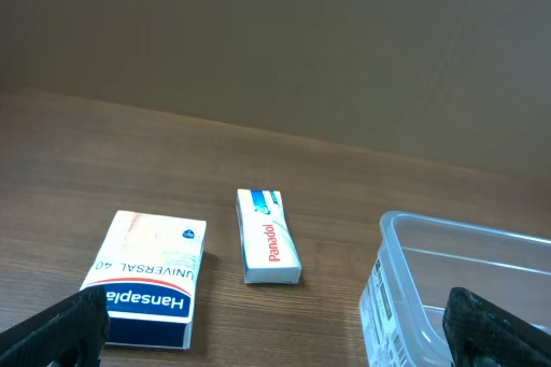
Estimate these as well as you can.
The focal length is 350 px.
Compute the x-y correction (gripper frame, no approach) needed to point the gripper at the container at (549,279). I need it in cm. right by 23.2, then down by 13.3
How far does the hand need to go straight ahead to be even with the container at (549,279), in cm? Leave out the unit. 15.8
